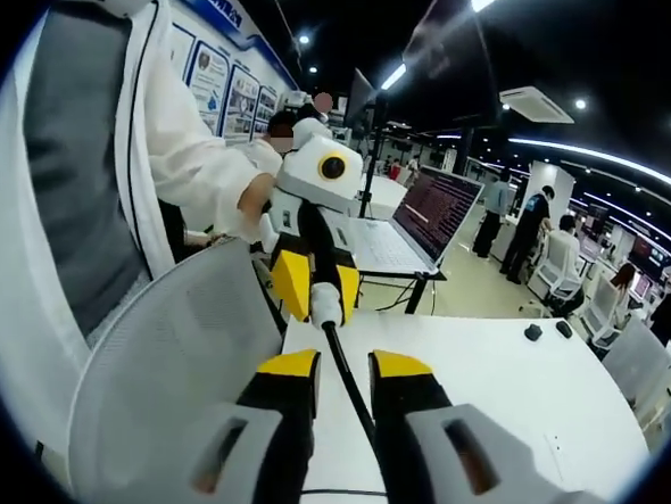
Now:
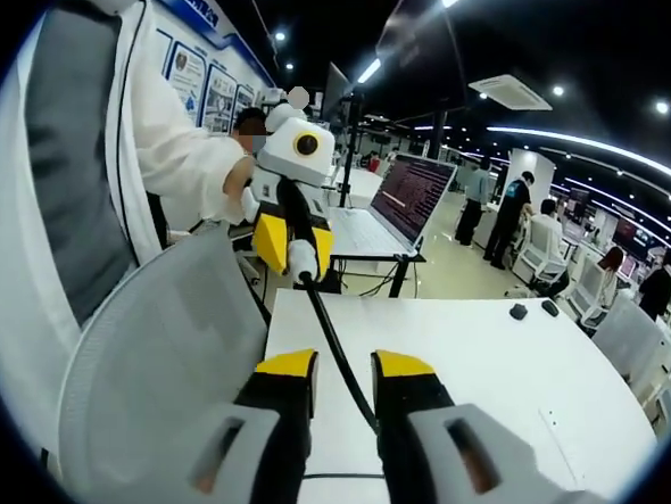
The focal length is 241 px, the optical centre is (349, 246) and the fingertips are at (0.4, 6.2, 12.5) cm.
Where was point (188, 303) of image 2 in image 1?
[201, 316]
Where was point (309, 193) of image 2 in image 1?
[333, 220]
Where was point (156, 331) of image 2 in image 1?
[167, 345]
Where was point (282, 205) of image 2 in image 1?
[304, 236]
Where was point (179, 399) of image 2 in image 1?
[186, 409]
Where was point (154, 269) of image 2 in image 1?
[167, 283]
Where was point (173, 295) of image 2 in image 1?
[186, 308]
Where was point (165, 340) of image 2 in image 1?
[176, 353]
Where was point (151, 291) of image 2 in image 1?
[164, 306]
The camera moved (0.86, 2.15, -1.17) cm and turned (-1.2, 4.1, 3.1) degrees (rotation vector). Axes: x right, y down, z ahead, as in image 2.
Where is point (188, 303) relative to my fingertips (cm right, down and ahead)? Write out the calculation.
Match in image 1: (201, 316)
Lens distortion: too large to triangulate
Depth by eye ≈ 26.5 cm
Right of the camera ≈ -21.7 cm
Down from the camera ≈ 7.6 cm
From the fingertips = (right, down, depth) - fingertips = (-21.7, 7.6, 26.5) - (0.4, 6.2, 12.5) = (-22.1, 1.4, 14.0) cm
Between the fingers? no
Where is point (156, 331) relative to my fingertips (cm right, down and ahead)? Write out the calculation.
Match in image 1: (167, 345)
Lens distortion: too large to triangulate
Depth by eye ≈ 19.7 cm
Right of the camera ≈ -22.2 cm
Down from the camera ≈ 9.7 cm
From the fingertips = (right, down, depth) - fingertips = (-22.2, 9.7, 19.7) - (0.4, 6.2, 12.5) = (-22.6, 3.5, 7.2) cm
Between the fingers? no
